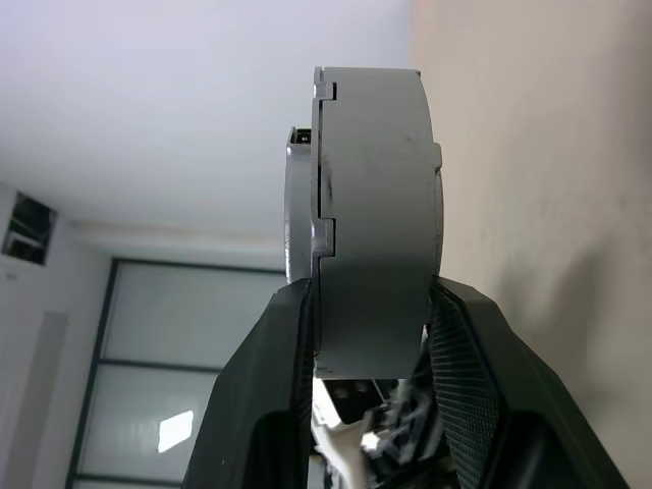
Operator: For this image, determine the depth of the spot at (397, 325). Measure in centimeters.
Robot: About 9.5 cm.
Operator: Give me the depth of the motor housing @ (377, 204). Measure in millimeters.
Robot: About 88 mm.
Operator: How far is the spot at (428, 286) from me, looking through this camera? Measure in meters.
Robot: About 0.091 m.
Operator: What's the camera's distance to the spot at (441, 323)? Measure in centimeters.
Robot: About 8.4 cm.
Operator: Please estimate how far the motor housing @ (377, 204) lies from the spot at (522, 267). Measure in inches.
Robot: About 7.5 in.
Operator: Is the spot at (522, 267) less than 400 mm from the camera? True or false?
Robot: True.
